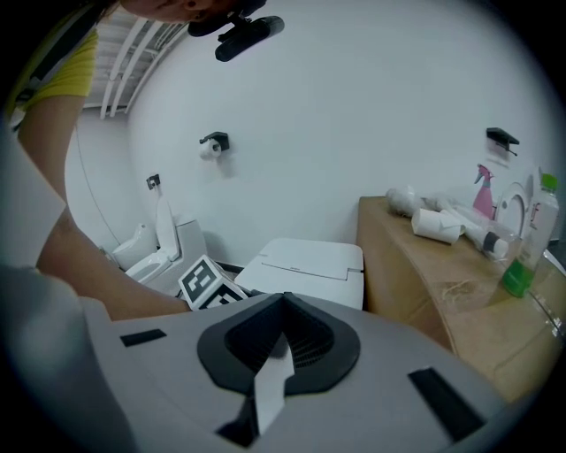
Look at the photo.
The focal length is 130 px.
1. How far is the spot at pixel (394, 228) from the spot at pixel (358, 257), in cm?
17.5
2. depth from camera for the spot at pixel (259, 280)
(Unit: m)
0.407
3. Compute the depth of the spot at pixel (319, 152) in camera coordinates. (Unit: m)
0.570
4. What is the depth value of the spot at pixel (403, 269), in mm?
173
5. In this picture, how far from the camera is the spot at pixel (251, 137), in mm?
647
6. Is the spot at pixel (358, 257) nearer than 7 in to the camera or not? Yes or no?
no
